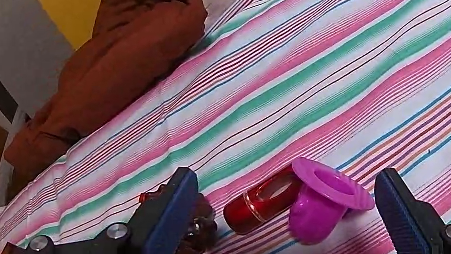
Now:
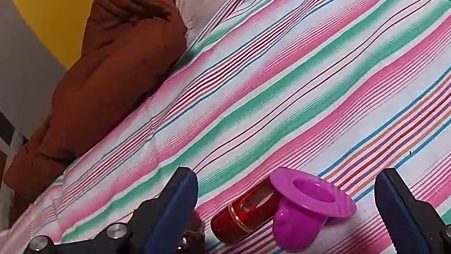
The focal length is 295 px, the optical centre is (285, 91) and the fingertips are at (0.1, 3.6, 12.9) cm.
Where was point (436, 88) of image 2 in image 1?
out of view
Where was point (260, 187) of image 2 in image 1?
[277, 176]
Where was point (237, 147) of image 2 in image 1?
[253, 136]
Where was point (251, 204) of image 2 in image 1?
[266, 194]
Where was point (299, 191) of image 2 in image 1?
[320, 180]
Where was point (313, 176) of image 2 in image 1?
[332, 168]
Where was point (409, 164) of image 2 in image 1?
[427, 162]
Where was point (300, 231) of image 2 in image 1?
[319, 222]
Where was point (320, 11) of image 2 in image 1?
[343, 7]
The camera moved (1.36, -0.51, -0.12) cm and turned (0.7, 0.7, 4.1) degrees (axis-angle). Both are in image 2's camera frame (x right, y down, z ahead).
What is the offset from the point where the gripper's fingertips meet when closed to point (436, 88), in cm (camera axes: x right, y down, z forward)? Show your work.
In image 1: out of view, so can't triangulate
Estimated depth ≈ 19.9 cm
Right of the camera ≈ 11.2 cm
Down from the camera ≈ -0.2 cm
From the fingertips = (right, down, depth) - fingertips = (11.2, -0.2, 19.9) - (0.1, 3.6, 12.9) = (11.1, -3.8, 7.0) cm
Would closing now pinch that exact spot? no
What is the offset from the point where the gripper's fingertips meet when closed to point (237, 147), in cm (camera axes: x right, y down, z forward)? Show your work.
In image 1: (253, 136)
Lens distortion: small
Without the rotation = (253, 136) rotated by (-0.7, -0.7, -4.1) degrees = (253, 142)
Shift in x = 253 - 237 = 16 px
Pixels from centre = 253 - 285 = -32 px
Depth = (focal length × move right - pixels from centre × move ahead) / shift = (295 × 1.36 - (-32) × (-0.12)) / 16 = (401.2 - 3.84) / 16 = 397.36 / 16 = 24.8 cm
Right of the camera ≈ -4.1 cm
Down from the camera ≈ 4.9 cm
From the fingertips = (right, down, depth) - fingertips = (-4.1, 4.9, 24.8) - (0.1, 3.6, 12.9) = (-4.2, 1.3, 11.9) cm
Would closing now pinch that exact spot? no
